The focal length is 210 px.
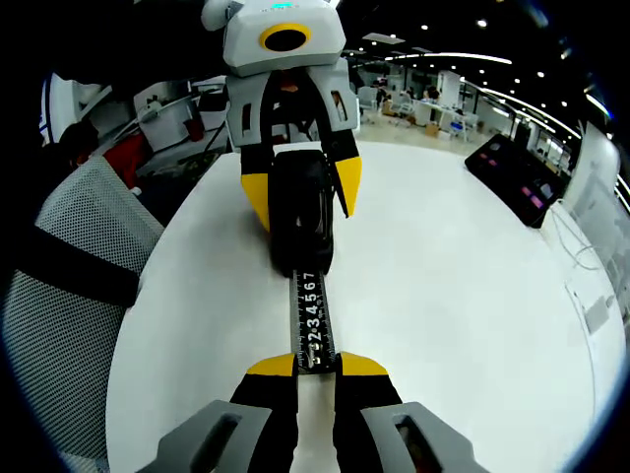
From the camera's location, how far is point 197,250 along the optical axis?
0.675 feet

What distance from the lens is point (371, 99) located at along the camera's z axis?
3375 millimetres

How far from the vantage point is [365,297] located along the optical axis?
0.525 ft

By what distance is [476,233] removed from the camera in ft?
0.681

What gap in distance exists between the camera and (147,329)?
13.6cm

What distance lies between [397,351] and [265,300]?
10.8 centimetres

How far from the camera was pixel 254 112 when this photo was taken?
0.406 ft

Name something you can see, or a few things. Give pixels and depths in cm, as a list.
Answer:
- blade (312, 319): 13.5 cm

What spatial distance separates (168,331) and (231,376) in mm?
74

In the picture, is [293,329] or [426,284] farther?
[426,284]

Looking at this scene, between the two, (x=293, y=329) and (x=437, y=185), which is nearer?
(x=293, y=329)

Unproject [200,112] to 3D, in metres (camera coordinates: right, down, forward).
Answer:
(-0.648, -0.774, 0.834)

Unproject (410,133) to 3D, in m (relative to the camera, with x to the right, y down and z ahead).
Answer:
(1.672, -2.106, 3.004)

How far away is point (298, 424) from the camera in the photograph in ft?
0.314

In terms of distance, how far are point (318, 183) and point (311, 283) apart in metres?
0.073

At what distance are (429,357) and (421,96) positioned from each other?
5.730 m

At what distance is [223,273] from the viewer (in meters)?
0.182

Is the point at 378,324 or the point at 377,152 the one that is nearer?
the point at 378,324
